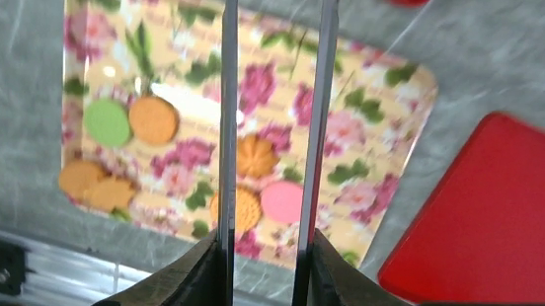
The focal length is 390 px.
distance from the green cookie at pixel (107, 122) to the floral tray at pixel (135, 32) in cm?
8.2

What does the golden cookie at pixel (152, 115) measure across in cm?
4.3

